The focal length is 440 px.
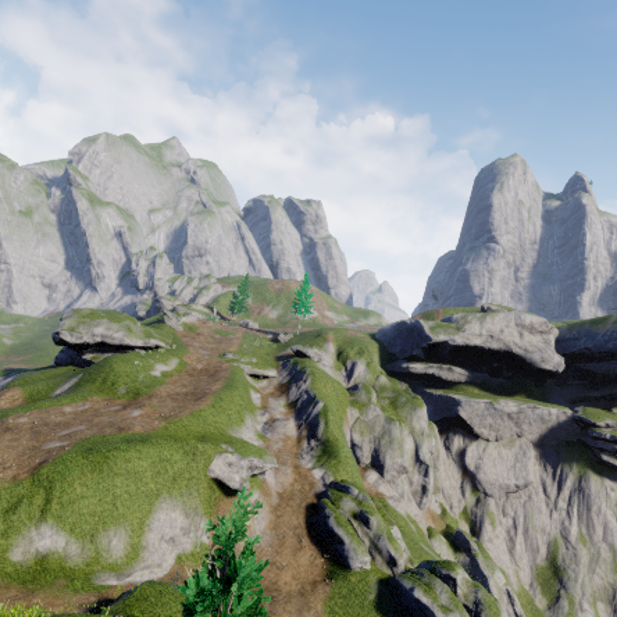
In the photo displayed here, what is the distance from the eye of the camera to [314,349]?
62757mm

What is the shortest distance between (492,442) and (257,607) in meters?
62.0

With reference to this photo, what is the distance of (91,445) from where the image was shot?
31.5 metres

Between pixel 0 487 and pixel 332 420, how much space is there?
28492mm

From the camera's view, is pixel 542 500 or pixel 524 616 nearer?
pixel 524 616

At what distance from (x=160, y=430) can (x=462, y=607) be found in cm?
2540

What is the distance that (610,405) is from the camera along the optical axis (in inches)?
2510

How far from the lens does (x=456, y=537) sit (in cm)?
4862

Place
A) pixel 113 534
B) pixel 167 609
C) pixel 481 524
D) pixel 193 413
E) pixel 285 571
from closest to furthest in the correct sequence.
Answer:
pixel 167 609
pixel 113 534
pixel 285 571
pixel 193 413
pixel 481 524

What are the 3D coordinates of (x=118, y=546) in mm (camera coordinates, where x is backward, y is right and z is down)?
(-27144, -12068, 15291)

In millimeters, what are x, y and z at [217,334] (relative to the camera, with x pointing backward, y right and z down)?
(-69782, -14275, 4468)

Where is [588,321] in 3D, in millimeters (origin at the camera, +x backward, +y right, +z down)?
(-67024, 42360, 2404)

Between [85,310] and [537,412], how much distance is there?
6278cm

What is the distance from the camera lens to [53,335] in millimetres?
54904

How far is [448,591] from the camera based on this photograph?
2664 cm

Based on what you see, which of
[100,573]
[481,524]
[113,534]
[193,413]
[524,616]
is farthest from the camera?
[481,524]

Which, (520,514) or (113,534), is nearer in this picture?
(113,534)

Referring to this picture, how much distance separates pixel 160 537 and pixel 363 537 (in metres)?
14.8

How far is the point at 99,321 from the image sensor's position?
2256 inches

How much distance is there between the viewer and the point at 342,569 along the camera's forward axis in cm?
3029

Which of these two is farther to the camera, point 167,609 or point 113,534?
point 113,534

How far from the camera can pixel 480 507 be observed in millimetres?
55836

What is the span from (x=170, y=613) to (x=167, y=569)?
856 cm
